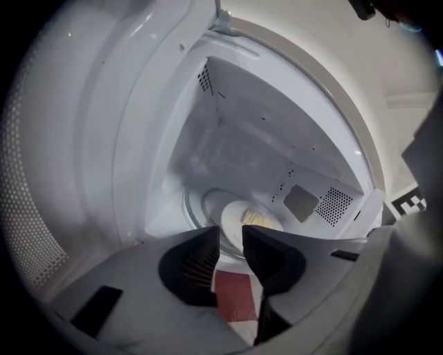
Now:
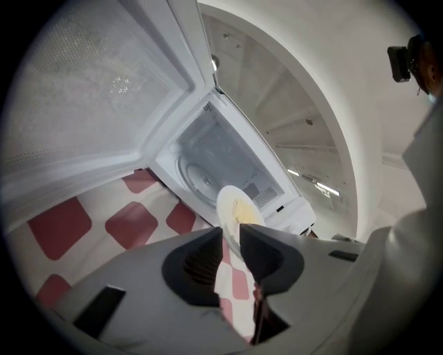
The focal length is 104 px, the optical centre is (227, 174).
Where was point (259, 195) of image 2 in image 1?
[321, 203]
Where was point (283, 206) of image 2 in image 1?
[360, 212]
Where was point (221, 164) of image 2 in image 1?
[244, 173]
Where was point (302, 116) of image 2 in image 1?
hidden
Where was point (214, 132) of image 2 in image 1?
[220, 135]
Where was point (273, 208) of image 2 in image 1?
[351, 219]
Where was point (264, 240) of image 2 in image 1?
on the gripper
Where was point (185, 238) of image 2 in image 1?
on the gripper
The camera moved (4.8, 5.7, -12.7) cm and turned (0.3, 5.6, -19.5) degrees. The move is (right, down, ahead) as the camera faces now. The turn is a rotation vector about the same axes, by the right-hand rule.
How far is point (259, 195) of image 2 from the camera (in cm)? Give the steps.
In image 1: (321, 203)
Lens distortion: too large to triangulate
Depth ≈ 31.6 cm
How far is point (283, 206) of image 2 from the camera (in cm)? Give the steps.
In image 1: (360, 212)
Lens distortion: too large to triangulate
Depth ≈ 25.2 cm
